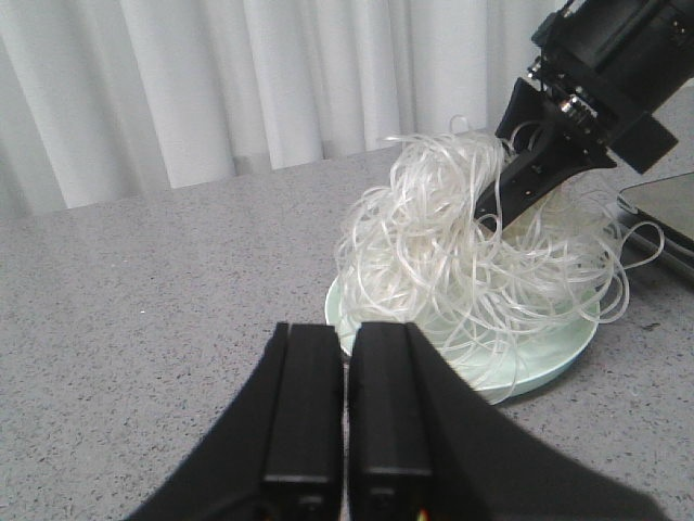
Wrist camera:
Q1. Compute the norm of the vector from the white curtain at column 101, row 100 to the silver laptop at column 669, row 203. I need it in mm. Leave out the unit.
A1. 620

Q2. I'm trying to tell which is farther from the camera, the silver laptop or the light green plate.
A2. silver laptop

